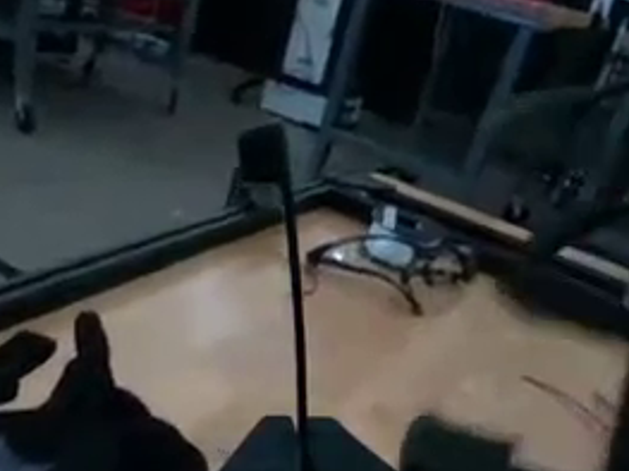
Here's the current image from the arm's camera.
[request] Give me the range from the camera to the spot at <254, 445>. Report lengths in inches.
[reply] That's 3.6 inches.
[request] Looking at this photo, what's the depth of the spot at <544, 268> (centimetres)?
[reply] Somewhere near 72.1 centimetres.
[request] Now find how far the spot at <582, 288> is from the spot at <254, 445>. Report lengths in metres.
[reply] Looks like 0.647 metres.
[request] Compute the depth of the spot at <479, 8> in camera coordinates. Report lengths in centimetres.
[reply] Close to 269.0 centimetres.
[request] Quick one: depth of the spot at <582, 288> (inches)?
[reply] It's roughly 27.4 inches from the lens.
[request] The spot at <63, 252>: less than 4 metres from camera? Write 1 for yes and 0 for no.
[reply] 1
